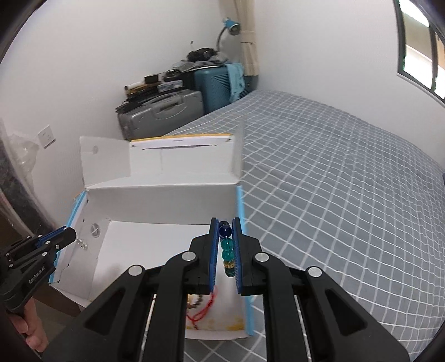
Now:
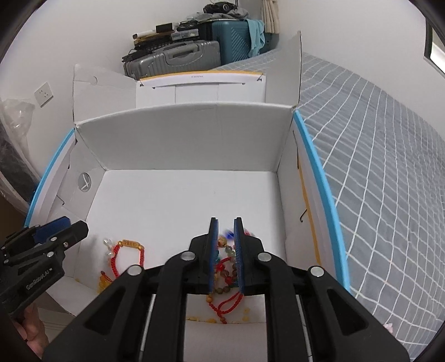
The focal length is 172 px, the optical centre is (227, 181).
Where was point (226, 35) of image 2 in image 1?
[208, 84]
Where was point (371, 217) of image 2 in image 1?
[320, 253]
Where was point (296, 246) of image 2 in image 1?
hidden
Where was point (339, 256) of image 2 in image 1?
hidden
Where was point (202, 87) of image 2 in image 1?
[182, 150]
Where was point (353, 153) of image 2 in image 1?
[311, 198]
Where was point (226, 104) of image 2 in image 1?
[190, 185]
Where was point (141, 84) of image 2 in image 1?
[133, 145]
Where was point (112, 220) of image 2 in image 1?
[118, 260]
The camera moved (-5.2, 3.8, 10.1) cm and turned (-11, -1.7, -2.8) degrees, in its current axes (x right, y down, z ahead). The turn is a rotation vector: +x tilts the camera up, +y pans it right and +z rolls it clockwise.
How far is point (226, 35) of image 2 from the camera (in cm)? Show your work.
Match in image 1: (208, 84)
Lens distortion: too large to triangulate
Estimated depth ≈ 64.1 cm
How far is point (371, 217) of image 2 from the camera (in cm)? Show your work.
Match in image 1: (320, 253)
Lens distortion: too large to triangulate
Estimated depth ≈ 21.4 cm
